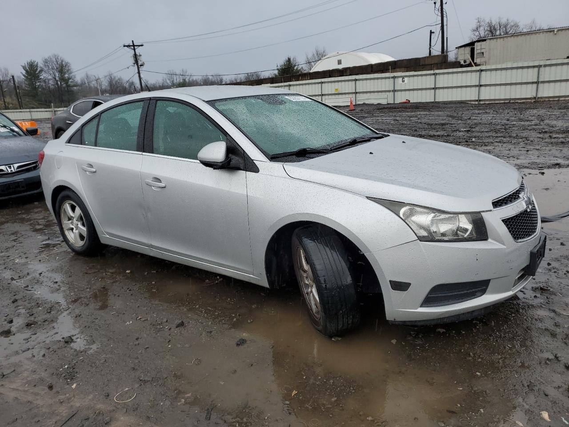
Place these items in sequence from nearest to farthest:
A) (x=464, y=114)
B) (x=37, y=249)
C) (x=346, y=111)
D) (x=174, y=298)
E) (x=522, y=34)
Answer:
(x=174, y=298) < (x=37, y=249) < (x=464, y=114) < (x=346, y=111) < (x=522, y=34)

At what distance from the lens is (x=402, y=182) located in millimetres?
2881

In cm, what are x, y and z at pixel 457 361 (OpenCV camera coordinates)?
(105, 90, 291)

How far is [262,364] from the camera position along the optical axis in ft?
10.0

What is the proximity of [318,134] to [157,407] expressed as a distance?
230 cm

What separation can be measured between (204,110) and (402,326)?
2.21m

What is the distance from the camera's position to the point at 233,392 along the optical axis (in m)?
2.78

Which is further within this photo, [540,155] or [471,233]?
[540,155]

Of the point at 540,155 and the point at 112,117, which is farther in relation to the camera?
the point at 540,155

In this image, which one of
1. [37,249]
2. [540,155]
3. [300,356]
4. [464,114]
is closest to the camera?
[300,356]

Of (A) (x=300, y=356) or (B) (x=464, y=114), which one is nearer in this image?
(A) (x=300, y=356)

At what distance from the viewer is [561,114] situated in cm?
1686

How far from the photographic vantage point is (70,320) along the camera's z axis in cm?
383

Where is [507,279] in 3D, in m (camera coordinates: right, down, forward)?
(1.33, 0.39, 2.83)

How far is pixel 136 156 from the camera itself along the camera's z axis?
13.6 ft

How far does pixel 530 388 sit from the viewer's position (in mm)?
2627

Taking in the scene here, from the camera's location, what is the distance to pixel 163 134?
4.04 meters

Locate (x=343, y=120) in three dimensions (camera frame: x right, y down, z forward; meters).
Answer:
(0.54, -0.86, 4.39)

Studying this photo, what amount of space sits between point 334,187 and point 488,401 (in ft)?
4.81

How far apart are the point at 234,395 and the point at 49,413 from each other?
1.05 meters

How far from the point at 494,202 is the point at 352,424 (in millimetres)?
1508

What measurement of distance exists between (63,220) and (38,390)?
2.61 meters

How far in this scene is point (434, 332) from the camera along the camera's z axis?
3.24m
